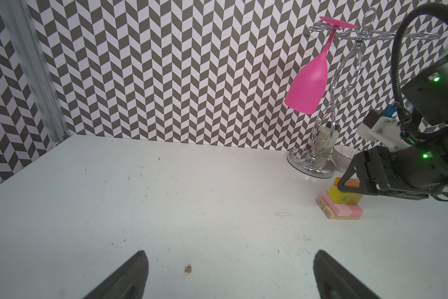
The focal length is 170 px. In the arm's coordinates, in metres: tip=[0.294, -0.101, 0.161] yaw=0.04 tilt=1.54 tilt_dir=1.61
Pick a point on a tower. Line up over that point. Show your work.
Tower: at (340, 204)
Spot straight below the gripper: below the picture
Offset right in the picture ≈ 0.262 m
Offset up in the picture ≈ 0.218 m
Picture right, in the arm's axes = (cos(yaw), sin(yaw)) = (cos(0.04), sin(0.04)) = (0.999, 0.040)
Picture up, in the arm's axes = (-sin(yaw), cos(yaw)) = (-0.040, 0.999)
Move = offset right × picture right + offset up × picture up = 0.262 × (0.999, 0.040) + 0.218 × (-0.040, 0.999) = (0.253, 0.228) m
New position = tip + move = (0.294, -0.101) + (0.253, 0.228) = (0.547, 0.127) m
Length of the move = √(0.253² + 0.228²) = 0.341 m
Lined up already (within 0.02 m)? 0.341 ≥ 0.02, so no
